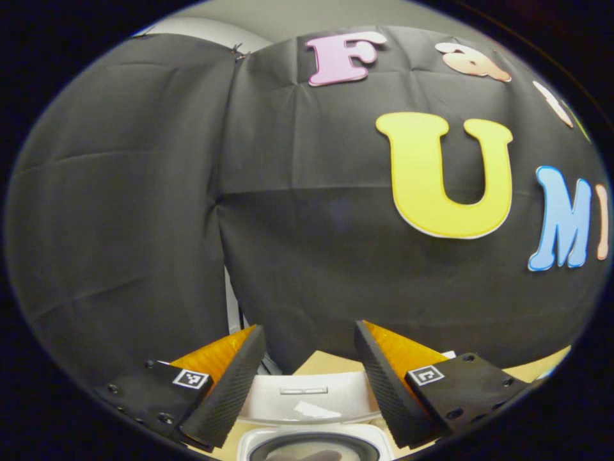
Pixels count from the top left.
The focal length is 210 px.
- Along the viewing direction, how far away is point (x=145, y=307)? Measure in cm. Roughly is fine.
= 41
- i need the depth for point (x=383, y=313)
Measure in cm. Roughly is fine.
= 49
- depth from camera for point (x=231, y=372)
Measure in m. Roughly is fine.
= 0.08
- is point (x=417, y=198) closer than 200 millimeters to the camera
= No
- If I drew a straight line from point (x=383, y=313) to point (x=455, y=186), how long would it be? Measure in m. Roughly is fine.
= 0.41
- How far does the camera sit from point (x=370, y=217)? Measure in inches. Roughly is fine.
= 18
